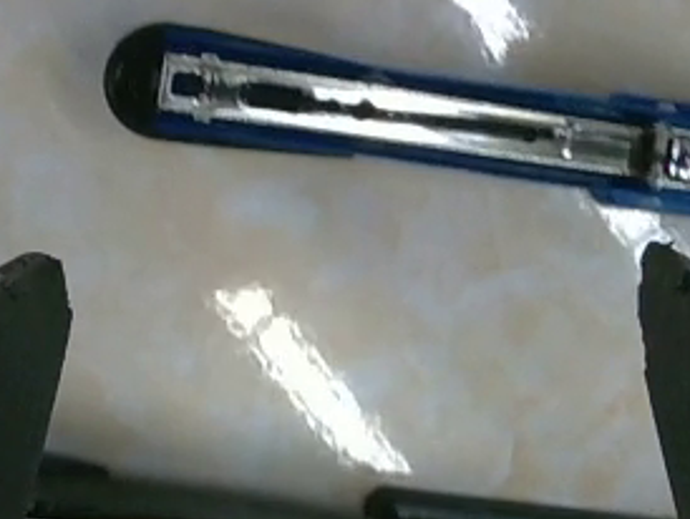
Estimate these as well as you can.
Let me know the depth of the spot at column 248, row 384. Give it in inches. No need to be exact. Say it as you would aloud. Eleven inches.
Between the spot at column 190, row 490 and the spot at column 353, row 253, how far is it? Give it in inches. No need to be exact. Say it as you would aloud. Three inches.
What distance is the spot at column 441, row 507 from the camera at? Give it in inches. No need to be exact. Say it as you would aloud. Eleven inches.
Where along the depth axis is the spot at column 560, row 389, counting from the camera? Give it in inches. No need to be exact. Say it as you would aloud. Eleven inches.
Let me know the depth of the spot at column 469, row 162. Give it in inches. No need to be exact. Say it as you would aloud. Ten inches.
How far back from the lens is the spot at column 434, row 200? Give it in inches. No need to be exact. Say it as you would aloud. Eleven inches.
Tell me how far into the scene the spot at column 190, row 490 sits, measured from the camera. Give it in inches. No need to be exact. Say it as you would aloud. Eleven inches.
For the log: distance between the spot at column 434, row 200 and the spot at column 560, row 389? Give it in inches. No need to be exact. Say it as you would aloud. Three inches.
